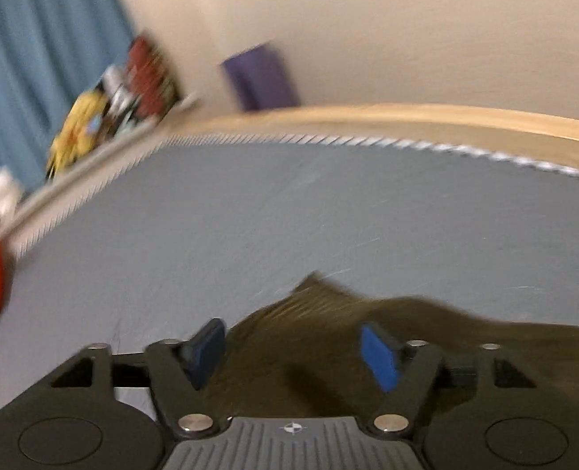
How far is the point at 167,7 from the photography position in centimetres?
112.3

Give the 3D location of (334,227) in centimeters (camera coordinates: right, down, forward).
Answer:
(5.4, -0.9, 40.3)

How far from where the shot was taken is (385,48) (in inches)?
31.80

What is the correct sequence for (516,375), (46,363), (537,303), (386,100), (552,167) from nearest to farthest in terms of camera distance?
(516,375) → (537,303) → (552,167) → (46,363) → (386,100)

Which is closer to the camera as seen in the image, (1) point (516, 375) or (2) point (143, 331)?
(1) point (516, 375)

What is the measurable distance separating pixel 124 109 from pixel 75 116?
23.9 centimetres

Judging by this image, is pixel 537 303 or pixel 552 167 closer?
pixel 537 303

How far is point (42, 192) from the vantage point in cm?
107.0

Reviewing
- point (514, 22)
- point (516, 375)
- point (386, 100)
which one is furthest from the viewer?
point (386, 100)

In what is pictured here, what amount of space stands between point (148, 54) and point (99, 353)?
1402mm

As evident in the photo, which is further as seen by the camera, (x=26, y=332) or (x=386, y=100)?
(x=386, y=100)

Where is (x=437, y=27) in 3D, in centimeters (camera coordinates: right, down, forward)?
(36.1, -52.1, 65.2)

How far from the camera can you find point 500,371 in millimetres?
75

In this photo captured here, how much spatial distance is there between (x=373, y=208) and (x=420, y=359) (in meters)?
0.331

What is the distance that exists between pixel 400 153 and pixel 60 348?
2.013ft

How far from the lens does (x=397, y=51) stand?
30.96 inches

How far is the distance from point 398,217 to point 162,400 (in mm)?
340

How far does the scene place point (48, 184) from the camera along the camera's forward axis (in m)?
1.128

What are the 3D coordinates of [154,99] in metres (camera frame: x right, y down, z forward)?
(-0.556, -0.568, 1.229)

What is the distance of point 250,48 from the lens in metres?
1.196

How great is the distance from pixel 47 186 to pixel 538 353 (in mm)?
1529

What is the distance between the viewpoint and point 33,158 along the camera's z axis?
56.82 inches

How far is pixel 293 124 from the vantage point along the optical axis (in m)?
0.713
